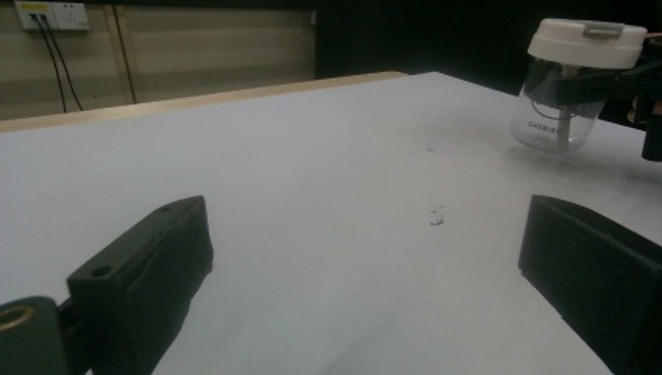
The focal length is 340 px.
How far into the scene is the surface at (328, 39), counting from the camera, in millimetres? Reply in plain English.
In camera coordinates, the surface at (328, 39) has a depth of 1551 mm.
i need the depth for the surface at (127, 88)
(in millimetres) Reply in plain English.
In this image, the depth of the surface at (127, 88) is roughly 1310 mm.
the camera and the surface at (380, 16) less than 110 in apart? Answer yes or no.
Yes
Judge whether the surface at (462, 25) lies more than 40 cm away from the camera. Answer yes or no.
Yes
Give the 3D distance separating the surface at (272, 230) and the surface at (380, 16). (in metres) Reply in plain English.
The distance of the surface at (272, 230) from the surface at (380, 16) is about 1.169 m.
